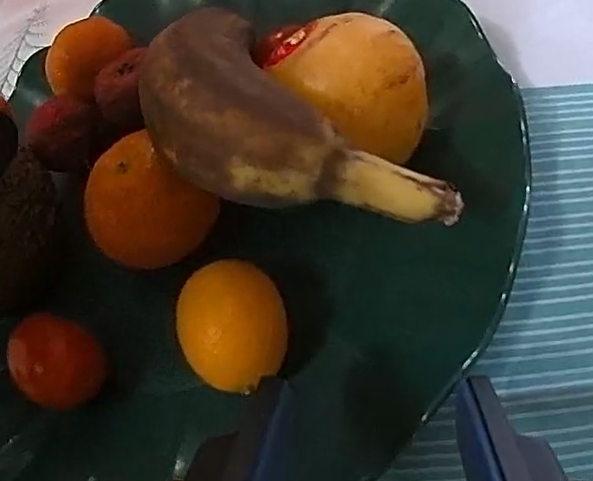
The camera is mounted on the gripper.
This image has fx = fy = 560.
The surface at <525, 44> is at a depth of 0.197m.
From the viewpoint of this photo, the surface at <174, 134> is 0.124m away.
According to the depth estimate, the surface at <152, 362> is 0.173m from the camera.
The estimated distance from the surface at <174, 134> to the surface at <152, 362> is 0.082m.
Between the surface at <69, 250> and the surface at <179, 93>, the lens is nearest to the surface at <179, 93>.
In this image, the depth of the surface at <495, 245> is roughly 0.137m.
